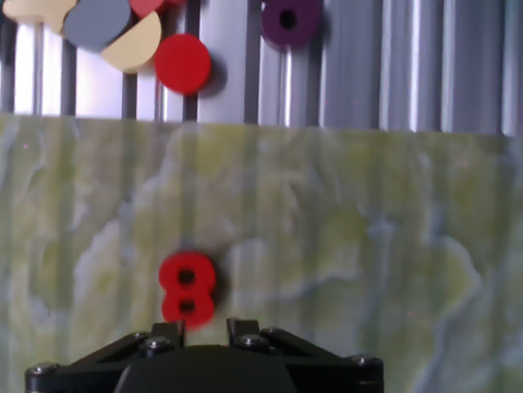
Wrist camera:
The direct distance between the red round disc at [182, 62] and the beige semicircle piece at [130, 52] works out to 3.2 centimetres.
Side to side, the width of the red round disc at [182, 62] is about 3.3 centimetres.
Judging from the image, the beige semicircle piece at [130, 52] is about 3.7 centimetres long.
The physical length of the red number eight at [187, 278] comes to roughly 4.5 centimetres.
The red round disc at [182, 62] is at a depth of 29.1 centimetres.
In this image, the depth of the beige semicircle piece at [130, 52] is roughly 29.3 centimetres.
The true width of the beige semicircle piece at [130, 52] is 2.2 centimetres.
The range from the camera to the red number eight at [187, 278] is 29.8 centimetres.
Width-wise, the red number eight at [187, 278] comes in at 2.8 centimetres.
